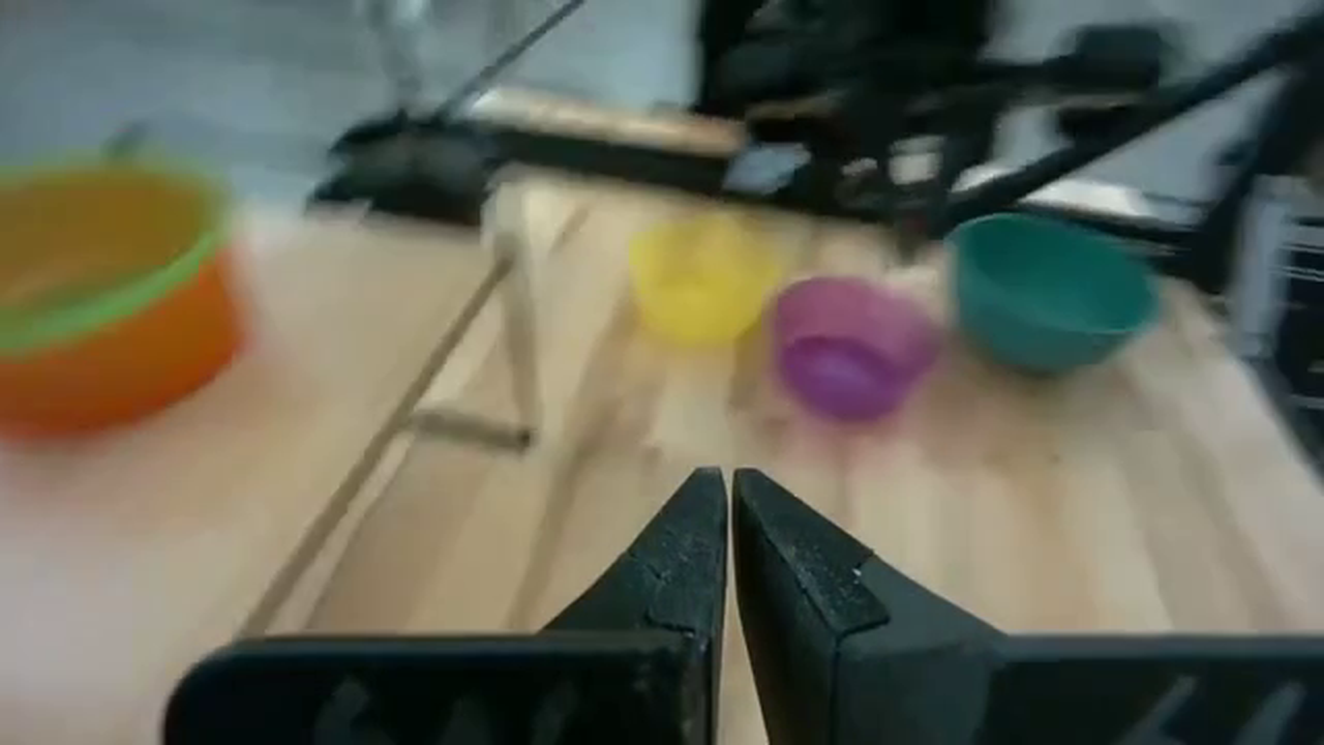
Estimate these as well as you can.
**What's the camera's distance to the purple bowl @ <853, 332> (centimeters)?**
I'd estimate 52.3cm.

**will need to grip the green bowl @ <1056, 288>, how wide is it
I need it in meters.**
Best guess: 0.150m.

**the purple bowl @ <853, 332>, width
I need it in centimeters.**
11.1cm wide.

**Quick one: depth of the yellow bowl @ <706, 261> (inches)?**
Around 23.4in.

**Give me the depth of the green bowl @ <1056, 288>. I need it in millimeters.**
Somewhere near 542mm.

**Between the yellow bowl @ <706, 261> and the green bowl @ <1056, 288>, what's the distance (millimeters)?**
About 289mm.

